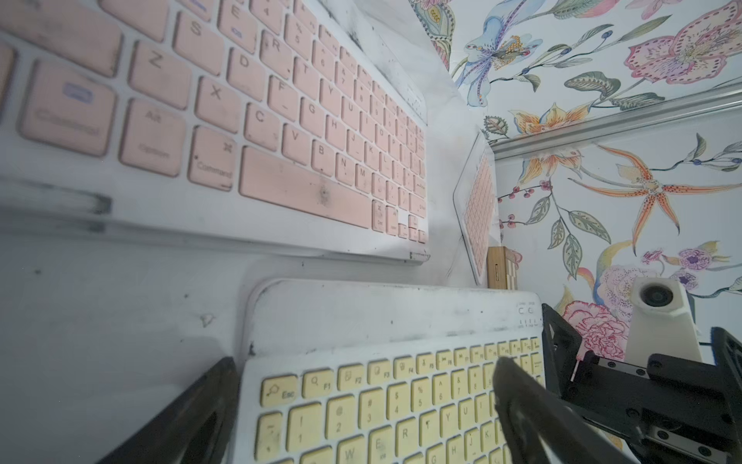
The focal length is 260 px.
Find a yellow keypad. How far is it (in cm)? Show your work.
Location: (279, 389)
Edges: (261, 394), (297, 388)
Size in pixels = sqrt((297 - 261)^2 + (394 - 388)^2) = 36 px
Physical size: about 1.3 cm
Depth = focal length * physical size / size in pixels = 260 * 1.3 / 36 = 9.4 cm
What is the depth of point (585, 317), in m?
0.544
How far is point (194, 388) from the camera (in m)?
0.078
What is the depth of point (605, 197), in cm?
55.2
